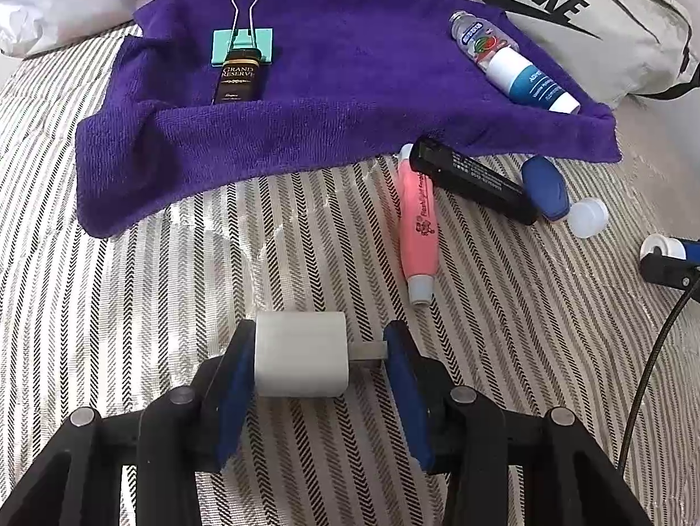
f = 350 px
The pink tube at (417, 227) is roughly 0.018 m across.
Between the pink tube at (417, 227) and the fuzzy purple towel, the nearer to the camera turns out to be the pink tube.
